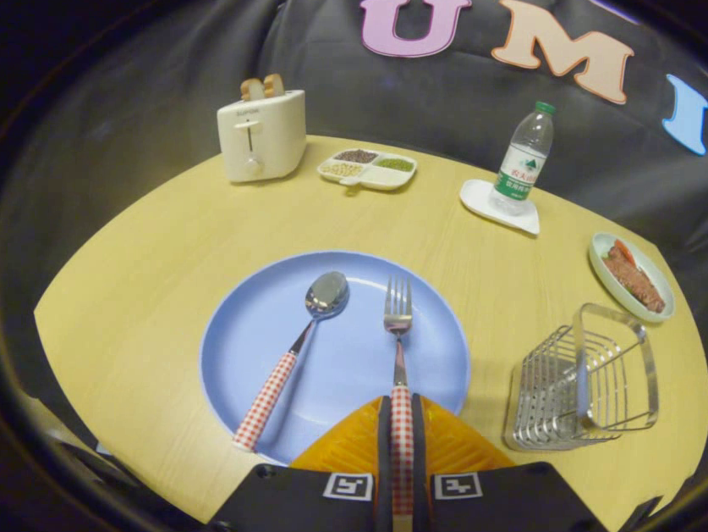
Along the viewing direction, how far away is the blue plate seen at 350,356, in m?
0.221 m
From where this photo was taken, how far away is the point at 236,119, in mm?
345 mm
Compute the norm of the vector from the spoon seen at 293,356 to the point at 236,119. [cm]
39.9 cm
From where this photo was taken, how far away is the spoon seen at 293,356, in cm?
20.3 cm
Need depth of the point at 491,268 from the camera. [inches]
11.9 in
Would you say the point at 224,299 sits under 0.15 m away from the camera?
no
